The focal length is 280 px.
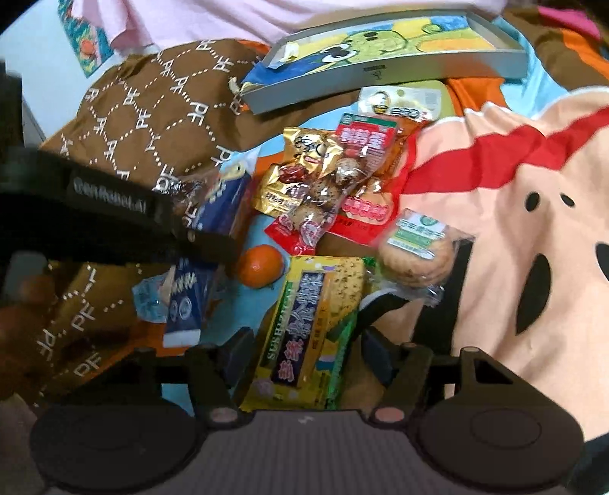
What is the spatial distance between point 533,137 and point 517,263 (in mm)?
126

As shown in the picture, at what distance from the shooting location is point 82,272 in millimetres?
267

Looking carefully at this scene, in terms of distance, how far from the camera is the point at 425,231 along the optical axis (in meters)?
0.169

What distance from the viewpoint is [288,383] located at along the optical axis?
14.2 centimetres

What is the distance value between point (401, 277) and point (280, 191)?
143 mm

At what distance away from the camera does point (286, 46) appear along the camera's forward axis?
0.432m

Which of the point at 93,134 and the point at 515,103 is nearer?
the point at 515,103

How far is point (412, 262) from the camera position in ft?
0.518

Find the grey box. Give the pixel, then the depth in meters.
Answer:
(365, 74), 0.262 meters

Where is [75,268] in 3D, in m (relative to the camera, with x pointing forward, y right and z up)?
(0.267, -0.284, -0.020)

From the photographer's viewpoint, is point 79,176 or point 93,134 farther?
point 93,134

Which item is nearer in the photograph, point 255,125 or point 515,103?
point 515,103

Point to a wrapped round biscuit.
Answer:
[417, 255]

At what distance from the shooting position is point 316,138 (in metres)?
0.258

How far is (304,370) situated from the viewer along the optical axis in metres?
0.142

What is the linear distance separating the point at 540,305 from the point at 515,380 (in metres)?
0.074

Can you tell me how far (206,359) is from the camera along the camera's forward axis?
0.271 ft

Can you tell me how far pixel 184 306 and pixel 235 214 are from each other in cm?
7.4

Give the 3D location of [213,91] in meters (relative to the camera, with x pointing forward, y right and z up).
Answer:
(0.336, -0.126, 0.217)

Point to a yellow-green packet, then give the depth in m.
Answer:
[304,331], 0.154 m
